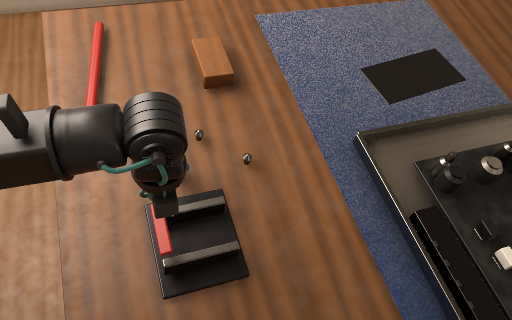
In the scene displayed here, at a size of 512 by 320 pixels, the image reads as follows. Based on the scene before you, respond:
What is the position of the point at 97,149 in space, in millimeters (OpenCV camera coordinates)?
(-164, -11, 438)

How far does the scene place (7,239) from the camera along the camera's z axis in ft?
4.814

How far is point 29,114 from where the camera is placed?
1.467 feet

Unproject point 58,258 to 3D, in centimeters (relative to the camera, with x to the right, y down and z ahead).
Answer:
(-67.6, 33.7, 145.2)

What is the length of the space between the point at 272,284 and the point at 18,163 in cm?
45.6

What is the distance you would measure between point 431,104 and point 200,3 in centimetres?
65.7

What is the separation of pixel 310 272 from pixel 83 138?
0.475 meters

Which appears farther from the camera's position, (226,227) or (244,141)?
(244,141)

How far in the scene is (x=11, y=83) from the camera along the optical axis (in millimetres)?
1862

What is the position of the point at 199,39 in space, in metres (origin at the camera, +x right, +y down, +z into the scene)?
(-0.134, -0.286, 1.008)

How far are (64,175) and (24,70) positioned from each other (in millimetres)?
1744

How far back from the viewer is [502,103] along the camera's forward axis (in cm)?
106.6

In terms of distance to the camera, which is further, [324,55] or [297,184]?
[324,55]

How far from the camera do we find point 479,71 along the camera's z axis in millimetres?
1127

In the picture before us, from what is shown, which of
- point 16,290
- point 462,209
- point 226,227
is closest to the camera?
point 226,227

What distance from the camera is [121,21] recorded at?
106.9 cm

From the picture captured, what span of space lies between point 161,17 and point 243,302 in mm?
755

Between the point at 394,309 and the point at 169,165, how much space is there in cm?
48.7

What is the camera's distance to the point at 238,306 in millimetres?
703

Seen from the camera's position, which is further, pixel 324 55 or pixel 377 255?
pixel 324 55

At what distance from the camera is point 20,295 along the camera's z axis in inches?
53.91

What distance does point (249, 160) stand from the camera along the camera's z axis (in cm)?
84.9

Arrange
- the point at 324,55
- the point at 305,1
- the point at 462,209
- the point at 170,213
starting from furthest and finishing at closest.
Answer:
the point at 305,1 > the point at 324,55 > the point at 462,209 > the point at 170,213
